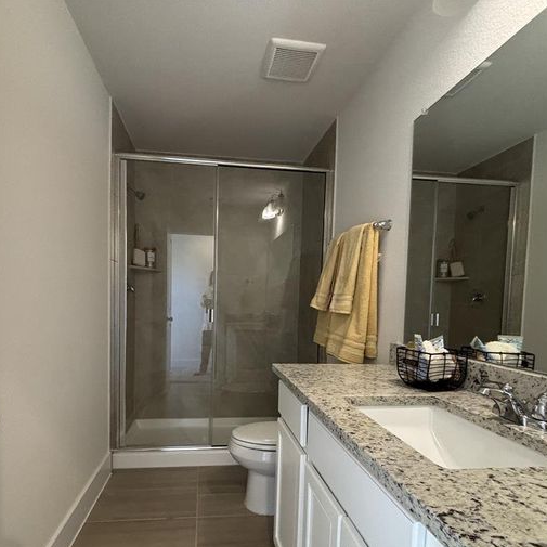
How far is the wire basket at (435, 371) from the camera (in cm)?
111.2
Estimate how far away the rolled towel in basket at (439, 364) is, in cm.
109.9
